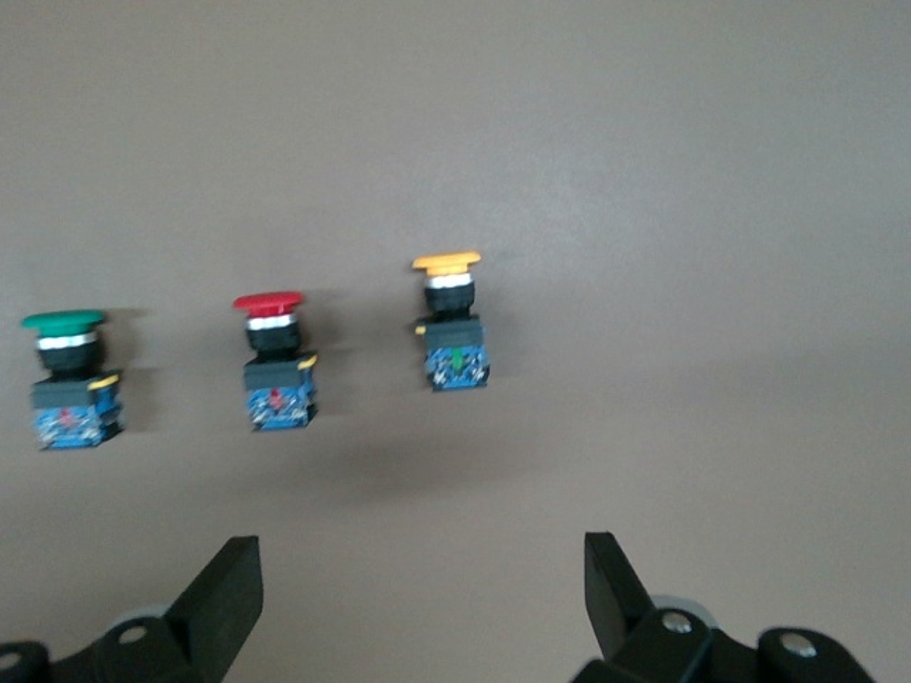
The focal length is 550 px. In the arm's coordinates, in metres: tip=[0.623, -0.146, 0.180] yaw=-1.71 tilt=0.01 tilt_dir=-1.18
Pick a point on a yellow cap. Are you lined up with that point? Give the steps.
Yellow cap: at (437, 263)
Going straight down, the gripper lands at: (435, 406)
Gap right in the picture: about 0.003 m
Gap up in the picture: about 0.088 m
Picture right, in the arm's axes = (cos(yaw), sin(yaw)) = (cos(-1.71), sin(-1.71)) = (-0.139, -0.990)
Picture up, in the arm's axes = (-sin(yaw), cos(yaw)) = (0.990, -0.139)
Move = gap right * picture right + gap up * picture up = 0.003 * (-0.139, -0.990) + 0.088 * (0.990, -0.139) = (0.087, -0.015) m
Goal = tip + move = (0.623, -0.146) + (0.087, -0.015) = (0.710, -0.161) m
Length of the move = sqrt(0.087^2 + (-0.015)^2) = 0.088 m
Lined up (within 0.02 m)? 0.088 >= 0.02, so no
